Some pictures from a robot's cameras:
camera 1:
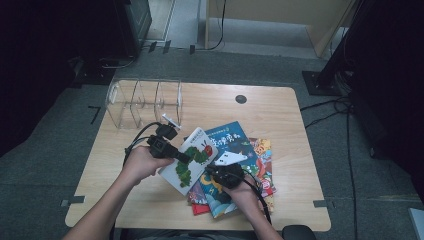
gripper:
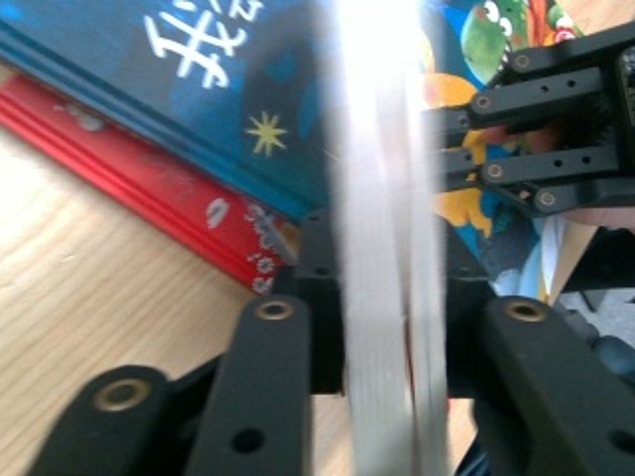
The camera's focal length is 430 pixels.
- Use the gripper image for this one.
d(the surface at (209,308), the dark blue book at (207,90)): 9.0 cm
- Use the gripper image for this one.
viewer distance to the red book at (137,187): 16.8 cm
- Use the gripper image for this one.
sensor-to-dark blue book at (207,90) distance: 16.5 cm
